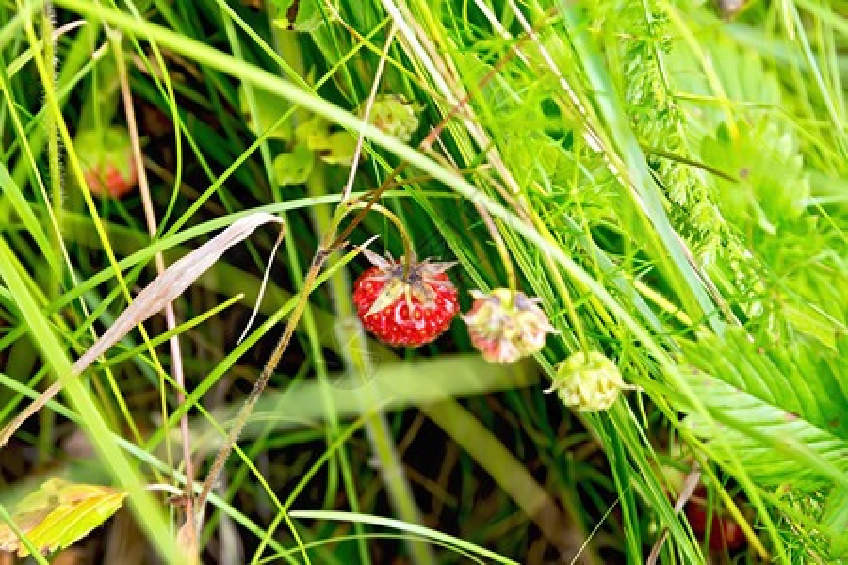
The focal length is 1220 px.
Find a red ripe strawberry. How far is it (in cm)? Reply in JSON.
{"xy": [406, 300], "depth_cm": 17.9}
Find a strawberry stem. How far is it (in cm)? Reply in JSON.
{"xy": [500, 251], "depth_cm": 14.6}
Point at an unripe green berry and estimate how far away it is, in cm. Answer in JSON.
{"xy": [588, 383], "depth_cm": 15.7}
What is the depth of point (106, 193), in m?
0.220
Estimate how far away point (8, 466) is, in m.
0.214
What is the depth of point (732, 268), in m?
0.183
